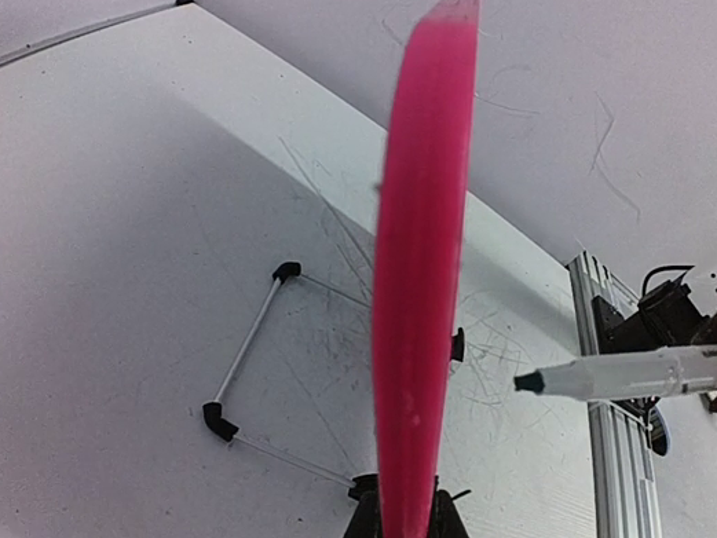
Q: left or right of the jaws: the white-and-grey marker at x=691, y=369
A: I'd say right.
